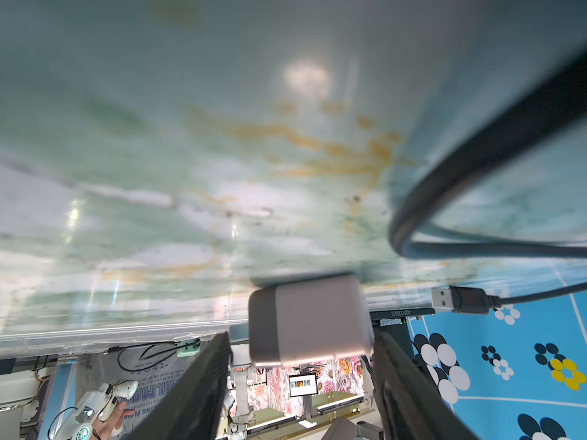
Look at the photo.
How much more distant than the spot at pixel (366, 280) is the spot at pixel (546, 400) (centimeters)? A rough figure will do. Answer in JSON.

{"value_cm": 39}

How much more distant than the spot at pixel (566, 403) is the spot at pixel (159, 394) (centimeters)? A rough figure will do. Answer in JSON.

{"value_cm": 21}

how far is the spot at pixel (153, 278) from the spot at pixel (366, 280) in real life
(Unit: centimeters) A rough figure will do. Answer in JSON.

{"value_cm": 8}

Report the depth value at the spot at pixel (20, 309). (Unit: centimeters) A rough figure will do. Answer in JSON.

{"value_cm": 9}

